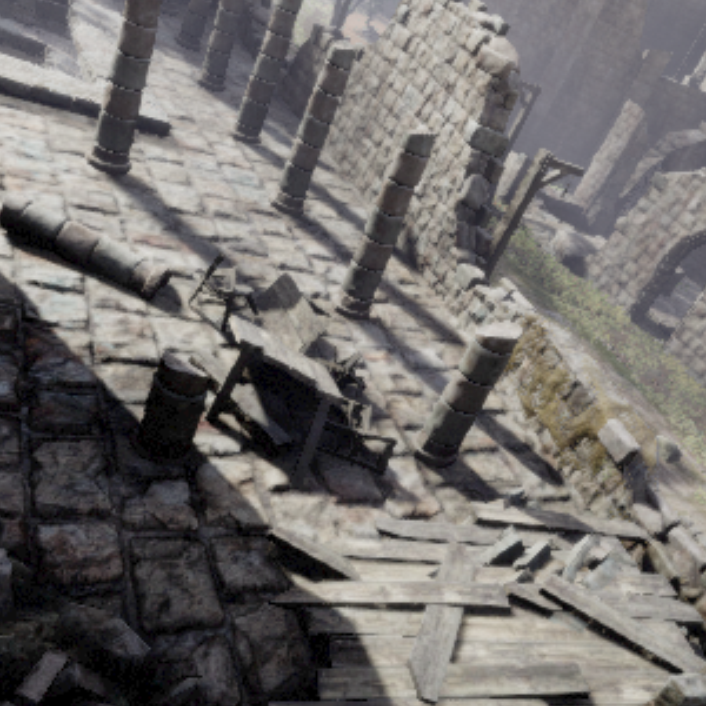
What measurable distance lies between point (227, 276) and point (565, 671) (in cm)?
741

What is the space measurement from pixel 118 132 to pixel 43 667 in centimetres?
1020

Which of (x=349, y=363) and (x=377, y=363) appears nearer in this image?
(x=349, y=363)

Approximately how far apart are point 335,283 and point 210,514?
6.75 m

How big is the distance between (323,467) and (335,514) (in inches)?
32.1

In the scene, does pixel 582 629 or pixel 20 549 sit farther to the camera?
pixel 582 629

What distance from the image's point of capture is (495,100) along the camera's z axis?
14.6 m

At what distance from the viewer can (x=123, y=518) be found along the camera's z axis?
761 centimetres

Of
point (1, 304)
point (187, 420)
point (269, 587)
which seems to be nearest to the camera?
point (269, 587)

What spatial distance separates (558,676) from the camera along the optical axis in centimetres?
685

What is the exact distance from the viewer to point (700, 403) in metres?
21.5

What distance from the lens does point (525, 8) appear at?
1724 inches

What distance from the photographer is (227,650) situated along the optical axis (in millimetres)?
6776

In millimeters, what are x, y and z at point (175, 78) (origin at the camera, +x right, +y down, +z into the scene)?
(-4499, -7018, 20619)

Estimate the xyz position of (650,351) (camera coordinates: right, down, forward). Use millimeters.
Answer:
(9686, -1, 23672)

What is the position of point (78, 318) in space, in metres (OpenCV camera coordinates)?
(-3.48, -0.40, 10.11)

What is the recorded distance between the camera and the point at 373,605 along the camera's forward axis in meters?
7.55

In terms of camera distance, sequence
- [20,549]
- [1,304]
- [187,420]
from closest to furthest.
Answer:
[20,549]
[187,420]
[1,304]

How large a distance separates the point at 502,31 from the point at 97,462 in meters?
11.7

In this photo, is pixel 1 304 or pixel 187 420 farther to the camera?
pixel 1 304

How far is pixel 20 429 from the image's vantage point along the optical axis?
810cm

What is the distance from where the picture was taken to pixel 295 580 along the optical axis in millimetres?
7803

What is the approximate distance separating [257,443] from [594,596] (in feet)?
14.5
